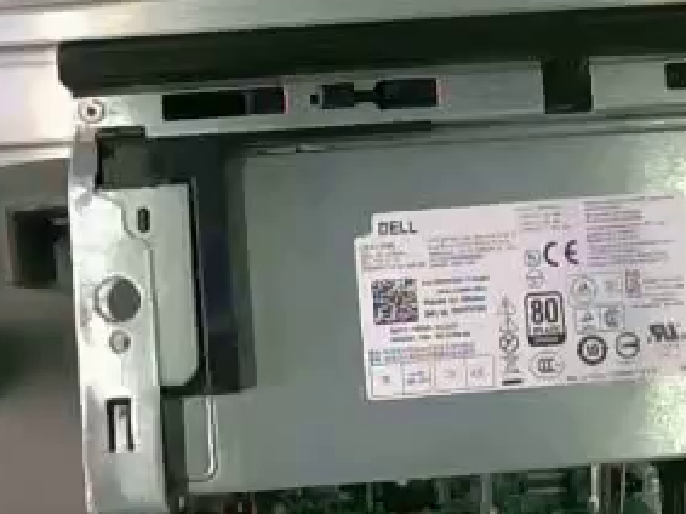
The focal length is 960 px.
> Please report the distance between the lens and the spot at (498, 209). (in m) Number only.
0.221
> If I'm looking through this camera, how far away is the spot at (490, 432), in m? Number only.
0.219
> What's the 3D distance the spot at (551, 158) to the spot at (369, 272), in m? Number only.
0.049
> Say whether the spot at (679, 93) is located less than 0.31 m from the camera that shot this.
Yep.
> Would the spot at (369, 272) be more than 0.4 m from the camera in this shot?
Nope.
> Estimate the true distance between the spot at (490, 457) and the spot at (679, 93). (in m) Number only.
0.092
